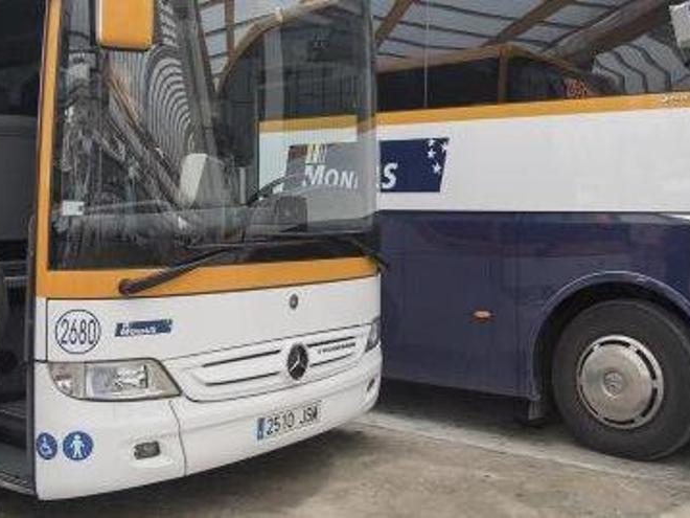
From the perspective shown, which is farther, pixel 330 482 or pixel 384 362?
pixel 384 362

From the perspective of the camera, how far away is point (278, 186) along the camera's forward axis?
5.26m

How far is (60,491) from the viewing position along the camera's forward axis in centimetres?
457

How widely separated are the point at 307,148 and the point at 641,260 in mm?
2058

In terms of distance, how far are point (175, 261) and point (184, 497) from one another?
4.82ft

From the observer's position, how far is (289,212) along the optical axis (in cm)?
530

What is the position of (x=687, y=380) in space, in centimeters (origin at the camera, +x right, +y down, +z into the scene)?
(192, 68, 601)

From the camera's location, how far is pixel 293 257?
5.28 m

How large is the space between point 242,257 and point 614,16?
265 centimetres

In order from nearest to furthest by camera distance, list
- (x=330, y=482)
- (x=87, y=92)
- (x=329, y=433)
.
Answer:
1. (x=87, y=92)
2. (x=330, y=482)
3. (x=329, y=433)

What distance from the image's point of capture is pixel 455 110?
22.1 feet

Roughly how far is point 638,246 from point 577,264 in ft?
1.28

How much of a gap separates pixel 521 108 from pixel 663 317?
1.49 m

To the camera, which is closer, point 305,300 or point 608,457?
point 305,300

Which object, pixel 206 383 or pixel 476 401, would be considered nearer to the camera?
pixel 206 383

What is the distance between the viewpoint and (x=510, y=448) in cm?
660

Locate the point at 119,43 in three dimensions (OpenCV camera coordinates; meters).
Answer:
(-0.92, -0.88, 4.37)

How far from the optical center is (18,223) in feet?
20.1

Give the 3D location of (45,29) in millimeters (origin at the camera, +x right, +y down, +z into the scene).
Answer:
(-1298, -992, 4620)

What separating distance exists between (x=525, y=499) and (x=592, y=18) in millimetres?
2720

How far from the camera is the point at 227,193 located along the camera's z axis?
4.99 metres

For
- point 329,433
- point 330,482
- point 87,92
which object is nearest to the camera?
point 87,92

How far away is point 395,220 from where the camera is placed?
710 cm
